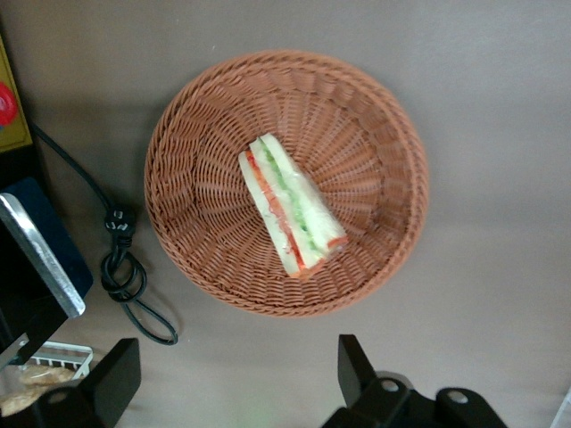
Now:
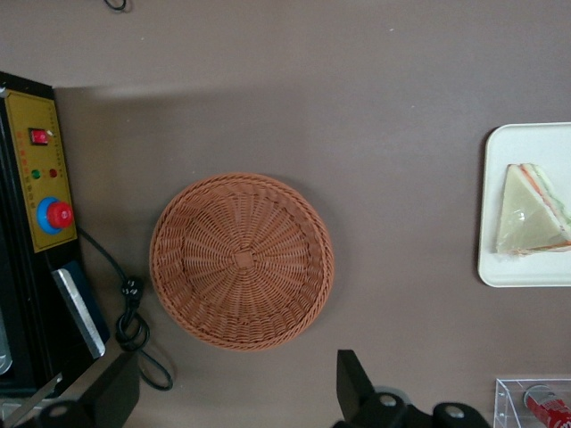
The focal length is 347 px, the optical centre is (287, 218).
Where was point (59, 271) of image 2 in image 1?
[2, 197]
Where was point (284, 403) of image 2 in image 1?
[315, 368]
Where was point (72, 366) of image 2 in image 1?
[39, 324]
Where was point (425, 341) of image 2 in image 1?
[510, 315]
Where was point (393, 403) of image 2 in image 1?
on the gripper
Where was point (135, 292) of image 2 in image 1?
[124, 227]
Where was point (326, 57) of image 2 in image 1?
out of view
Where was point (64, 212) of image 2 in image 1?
[1, 100]
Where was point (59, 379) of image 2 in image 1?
[23, 342]
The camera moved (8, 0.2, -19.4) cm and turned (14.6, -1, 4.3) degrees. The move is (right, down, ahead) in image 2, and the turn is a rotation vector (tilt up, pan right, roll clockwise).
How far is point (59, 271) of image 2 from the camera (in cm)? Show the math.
Same point in image 1: (2, 197)
Lens distortion: small
Corrected for the turn = (2, 197) rotated by (-14.6, 1, -4.3) degrees = (8, 308)
Disparity in x = 8 − 59 = -51 px
Pixels from centre = 8 − 287 = -279 px
Depth = (focal length × move right − pixels from centre × move ahead) ÷ disparity = (347 × 8 − (-279) × (-19.4)) ÷ (-51) = (2776 − 5412.6) ÷ (-51) = -2636.6 ÷ (-51) = 51.7 cm
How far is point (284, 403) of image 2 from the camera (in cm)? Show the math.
Same point in image 1: (315, 368)
Lens distortion: small
Corrected for the turn = (315, 368) rotated by (-14.6, 1, -4.3) degrees = (343, 486)
Disparity in y = 486 − 403 = 83 px
Pixels from centre = 486 − 218 = 268 px
Depth = (focal length × move down − pixels from centre × move ahead) ÷ disparity = (347 × 0.2 − 268 × (-19.4)) ÷ 83 = (69.4 − (-5199.2)) ÷ 83 = 5268.6 ÷ 83 = 63.5 cm
